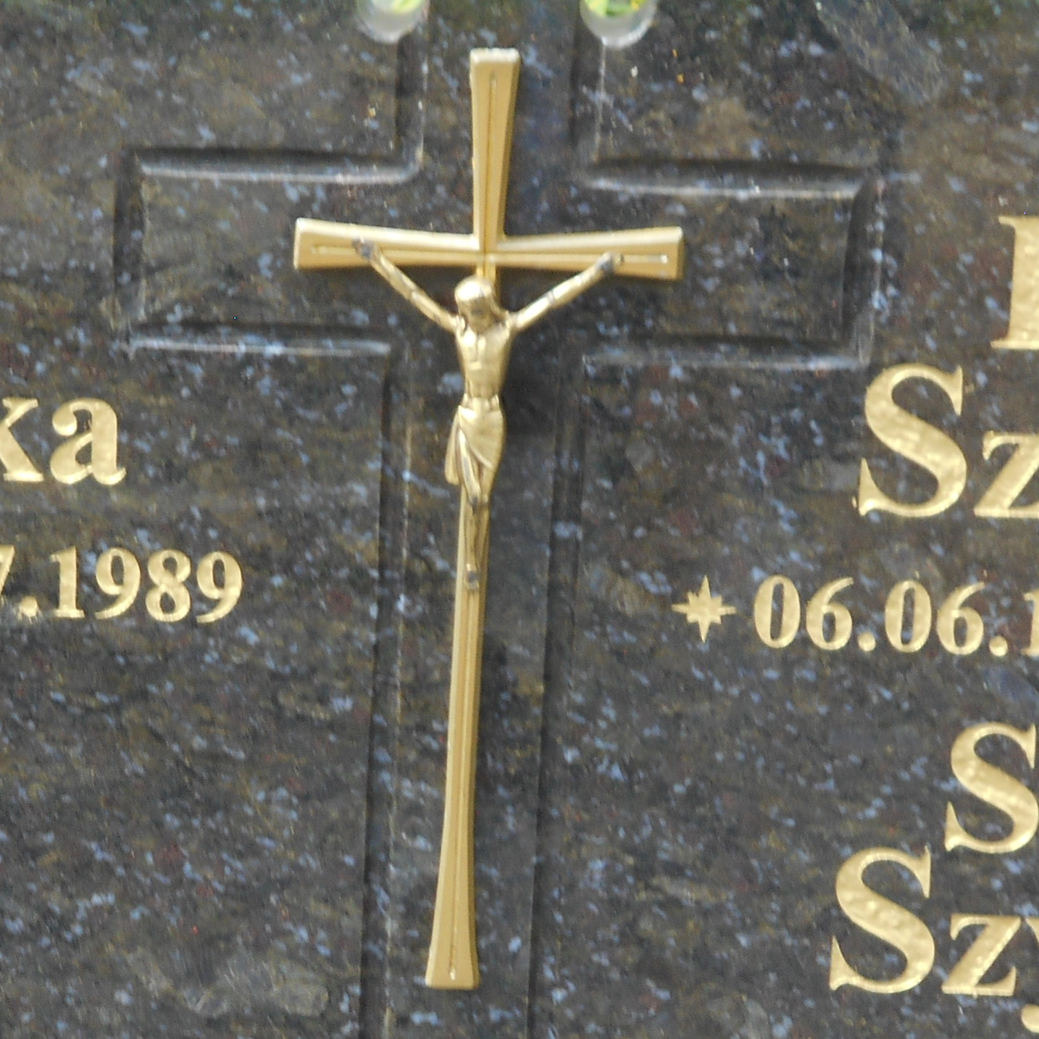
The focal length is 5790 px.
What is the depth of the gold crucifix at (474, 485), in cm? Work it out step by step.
Endpoints: (652, 229), (432, 988)
Physical span ~ 32.7 cm
Apparent span = sqrt((652 - 432)**2 + (988 - 229)**2) = 790 px
Distance from the camera = focal length * physical span / apparent span = 5790 * 32.7 / 790 = 239.7 cm
